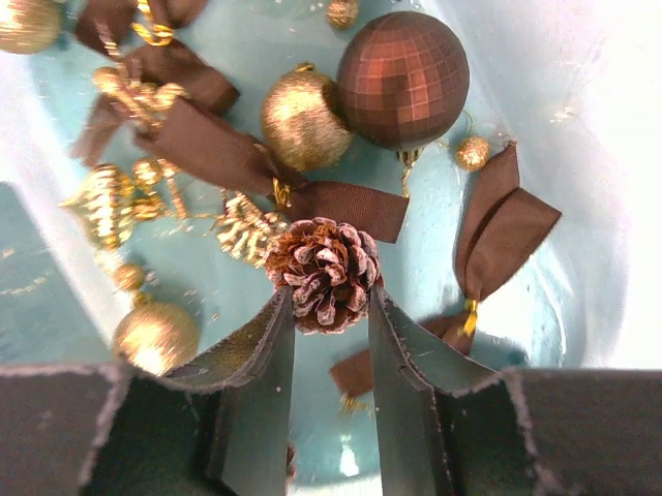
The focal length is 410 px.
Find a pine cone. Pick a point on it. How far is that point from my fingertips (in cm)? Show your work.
Where the fingertips would meet: pixel (332, 296), depth ≈ 14.9 cm
Pine cone: pixel (327, 258), depth ≈ 13.9 cm
Forward = object depth - fingertip depth = 13.9 - 14.9 = -1.0 cm
Right of the fingertips ≈ -0.2 cm
Down from the fingertips ≈ -1.4 cm
Straight-line distance = √(forward² + right² + down²) = √((-1.0)² + (-0.2)² + (-1.4)²) = 1.7 cm
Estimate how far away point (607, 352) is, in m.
0.173
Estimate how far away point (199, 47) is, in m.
0.187
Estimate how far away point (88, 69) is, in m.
0.200
